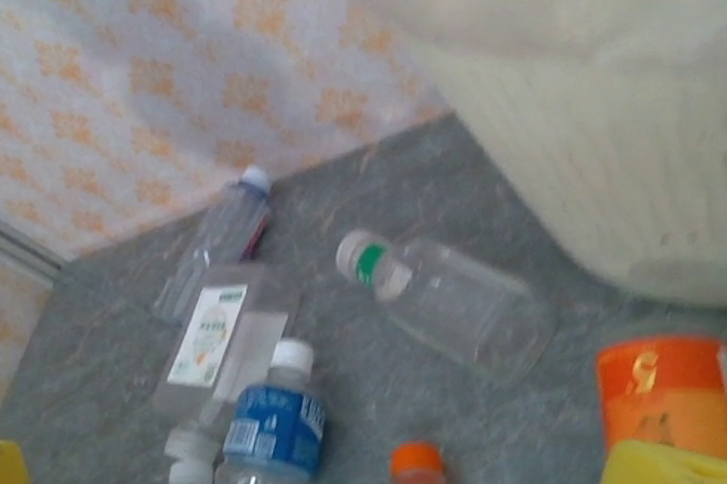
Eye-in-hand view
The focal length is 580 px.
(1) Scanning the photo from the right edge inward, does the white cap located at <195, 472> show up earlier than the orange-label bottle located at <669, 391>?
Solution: no
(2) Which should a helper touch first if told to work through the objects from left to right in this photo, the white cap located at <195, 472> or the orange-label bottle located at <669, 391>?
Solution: the white cap
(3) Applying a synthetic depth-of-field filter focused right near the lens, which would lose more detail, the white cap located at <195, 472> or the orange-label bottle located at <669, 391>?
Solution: the white cap
